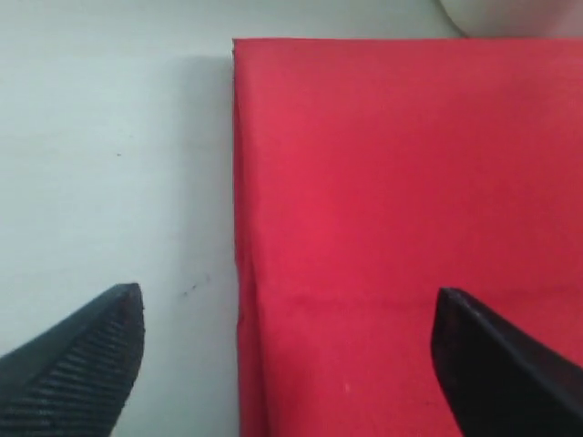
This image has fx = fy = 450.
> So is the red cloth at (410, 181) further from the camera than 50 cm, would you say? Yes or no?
no
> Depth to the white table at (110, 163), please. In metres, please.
0.200 m
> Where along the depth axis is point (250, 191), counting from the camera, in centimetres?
17.6 cm
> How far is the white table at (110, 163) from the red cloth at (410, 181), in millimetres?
131 mm
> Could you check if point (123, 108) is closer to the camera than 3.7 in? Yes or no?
no
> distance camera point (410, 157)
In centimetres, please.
19.4 cm
